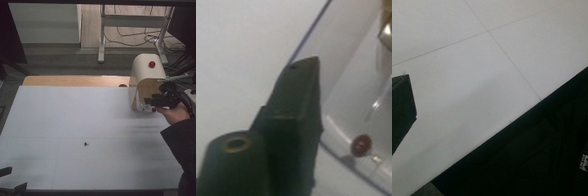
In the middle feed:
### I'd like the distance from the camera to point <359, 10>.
300 millimeters

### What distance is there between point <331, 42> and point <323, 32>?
12 millimeters

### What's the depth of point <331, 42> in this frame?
294 millimeters

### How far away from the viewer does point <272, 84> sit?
292 millimeters

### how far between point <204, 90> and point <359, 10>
147 millimeters

